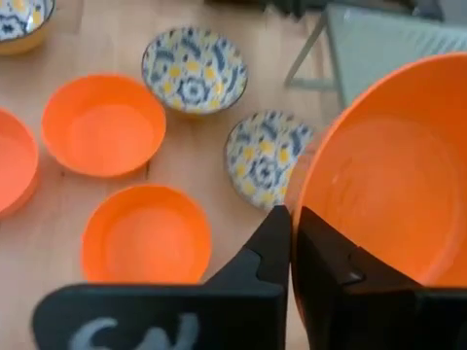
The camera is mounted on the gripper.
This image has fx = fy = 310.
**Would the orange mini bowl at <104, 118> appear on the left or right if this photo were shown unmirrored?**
Left

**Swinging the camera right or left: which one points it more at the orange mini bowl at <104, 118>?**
Left

